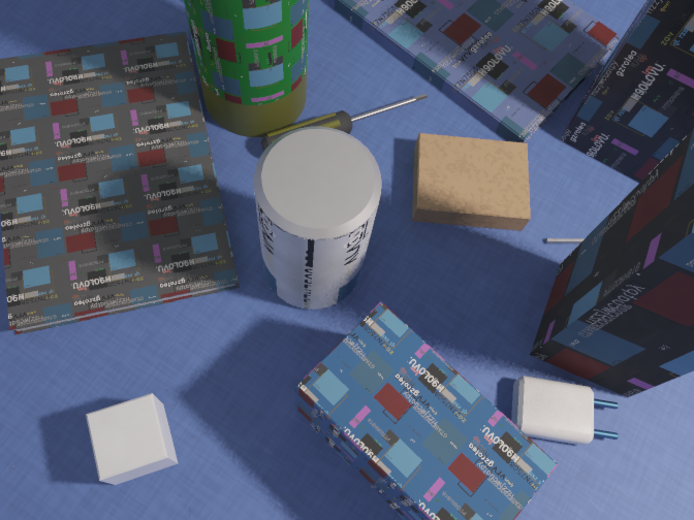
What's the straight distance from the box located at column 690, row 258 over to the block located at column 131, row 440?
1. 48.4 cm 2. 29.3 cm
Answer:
2
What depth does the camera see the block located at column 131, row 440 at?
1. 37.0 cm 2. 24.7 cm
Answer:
1
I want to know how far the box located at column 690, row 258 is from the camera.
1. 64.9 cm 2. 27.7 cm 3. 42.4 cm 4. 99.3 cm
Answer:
2
